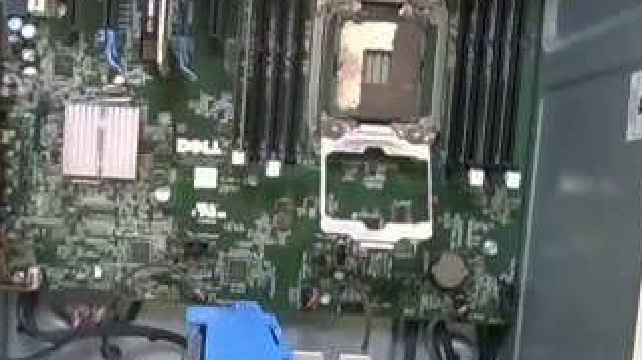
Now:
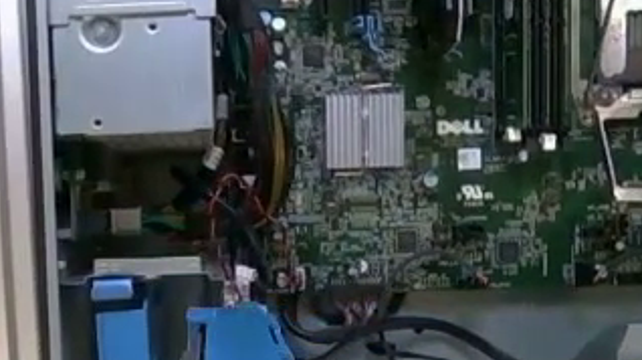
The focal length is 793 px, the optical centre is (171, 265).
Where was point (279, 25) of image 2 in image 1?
[30, 32]
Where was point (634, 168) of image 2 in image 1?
[364, 202]
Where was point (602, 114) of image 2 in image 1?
[328, 146]
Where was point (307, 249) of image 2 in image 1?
[45, 251]
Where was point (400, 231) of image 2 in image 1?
[135, 241]
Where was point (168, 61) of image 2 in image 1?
out of view
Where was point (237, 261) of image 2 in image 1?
out of view
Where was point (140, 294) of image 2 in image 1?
out of view
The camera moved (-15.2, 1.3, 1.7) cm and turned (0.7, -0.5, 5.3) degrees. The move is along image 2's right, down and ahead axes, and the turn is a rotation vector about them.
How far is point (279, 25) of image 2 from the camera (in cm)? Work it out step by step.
In image 1: (30, 32)
Lens distortion: small
With the camera's turn undone = (30, 32) rotated by (-0.7, 0.5, -5.3) degrees = (17, 56)
Shift in x = 17 - 279 = -262 px
Pixels from centre = 17 - 171 = -154 px
Depth = (focal length × move right - pixels from centre × move ahead) / shift = (793 × (-15.2) - (-154) × 1.7) / (-262) = (-12053.6 - (-261.8)) / (-262) = -11791.8 / (-262) = 45.0 cm
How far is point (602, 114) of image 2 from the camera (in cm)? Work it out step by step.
In image 1: (328, 146)
Lens distortion: small
With the camera's turn undone = (328, 146) rotated by (-0.7, 0.5, -5.3) degrees = (324, 141)
Shift in x = 324 - 602 = -278 px
Pixels from centre = 324 - 171 = 153 px
Depth = (focal length × move right - pixels from centre × move ahead) / shift = (793 × (-15.2) - 153 × 1.7) / (-278) = (-12053.6 - 260.1) / (-278) = -12313.7 / (-278) = 44.3 cm
